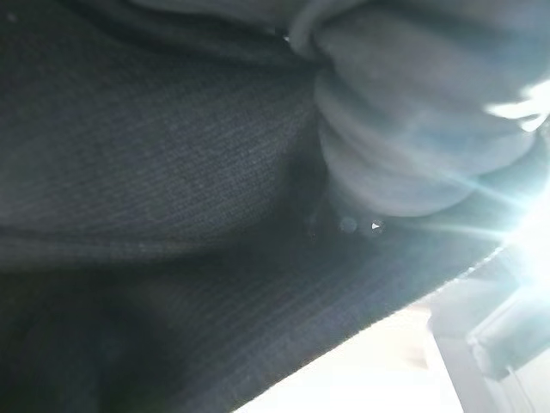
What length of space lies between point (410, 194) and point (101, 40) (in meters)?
0.079

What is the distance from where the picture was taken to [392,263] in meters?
0.065

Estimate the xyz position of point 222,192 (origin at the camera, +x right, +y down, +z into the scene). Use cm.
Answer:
(-1.4, -0.7, 6.3)

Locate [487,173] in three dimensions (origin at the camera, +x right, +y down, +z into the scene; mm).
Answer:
(49, -12, 65)

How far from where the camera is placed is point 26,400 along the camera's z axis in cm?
5.9

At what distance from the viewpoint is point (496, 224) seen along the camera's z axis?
0.066m

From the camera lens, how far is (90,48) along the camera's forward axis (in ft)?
0.197

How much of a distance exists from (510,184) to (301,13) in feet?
0.201

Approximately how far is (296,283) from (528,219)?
56 mm

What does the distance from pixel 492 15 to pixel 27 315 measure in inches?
4.29

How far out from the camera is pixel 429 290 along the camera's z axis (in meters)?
0.065

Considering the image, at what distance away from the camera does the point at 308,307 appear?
0.061 m

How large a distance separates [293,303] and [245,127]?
0.041m

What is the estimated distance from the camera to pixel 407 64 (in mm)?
47

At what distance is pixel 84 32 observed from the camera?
0.060 metres

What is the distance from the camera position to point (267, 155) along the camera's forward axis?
64mm

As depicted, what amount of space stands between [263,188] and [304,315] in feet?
0.103

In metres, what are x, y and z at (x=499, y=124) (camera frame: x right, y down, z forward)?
(0.041, -0.019, 0.052)
